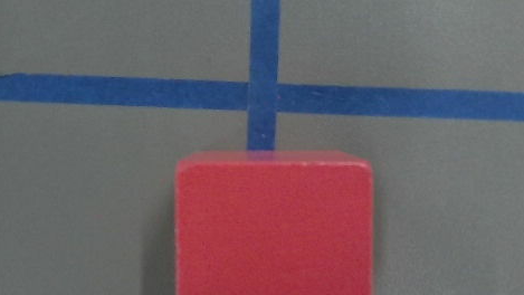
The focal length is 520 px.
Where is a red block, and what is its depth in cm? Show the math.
Position in the image: (274, 226)
Opposite edges: (177, 250), (371, 250)
Apparent span = 371 - 177 = 194 px
Physical span ≈ 5.1 cm
Depth = focal length * physical span / apparent span = 520 * 5.1 / 194 = 13.7 cm
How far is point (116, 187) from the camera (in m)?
0.184
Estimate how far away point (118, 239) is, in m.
0.185
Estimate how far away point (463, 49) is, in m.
0.178
